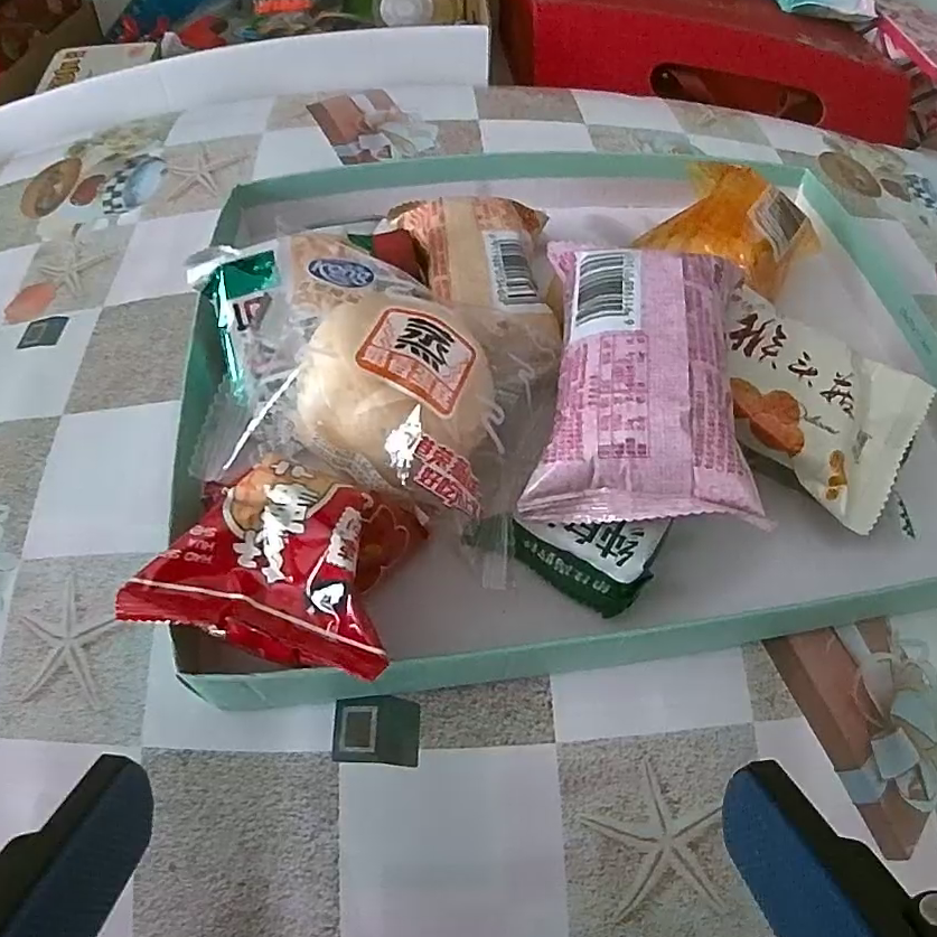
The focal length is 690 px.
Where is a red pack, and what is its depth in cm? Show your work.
Location: (275, 582)
Edge pixels: (246, 651), (299, 463)
Span in pixels = sqrt((299 - 246)^2 + (651 - 463)^2) = 195 px
Actual span ≈ 4.9 cm
Depth = focal length * actual span / span in pixels = 690 * 4.9 / 195 = 17.3 cm
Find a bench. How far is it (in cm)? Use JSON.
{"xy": [451, 845], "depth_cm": 17.8}
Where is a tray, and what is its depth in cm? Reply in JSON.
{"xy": [643, 640], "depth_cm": 18.6}
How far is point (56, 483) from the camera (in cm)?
23.7
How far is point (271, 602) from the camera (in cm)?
16.5
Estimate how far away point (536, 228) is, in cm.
24.5
